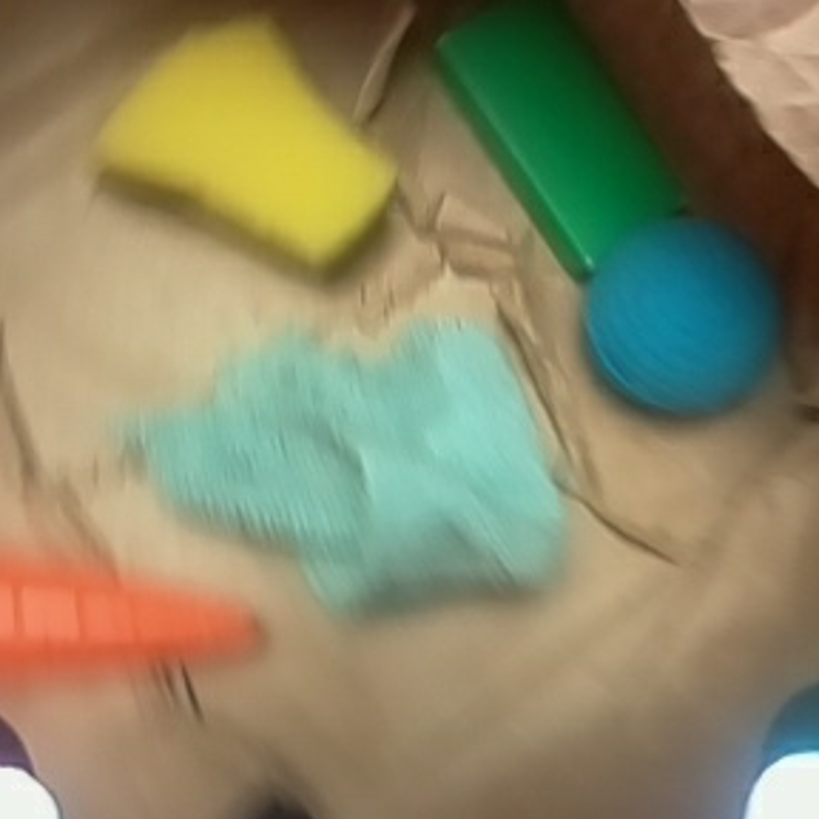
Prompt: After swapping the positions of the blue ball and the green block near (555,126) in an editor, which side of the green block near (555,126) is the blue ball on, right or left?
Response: left

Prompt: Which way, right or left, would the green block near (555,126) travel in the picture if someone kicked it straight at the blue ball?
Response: right

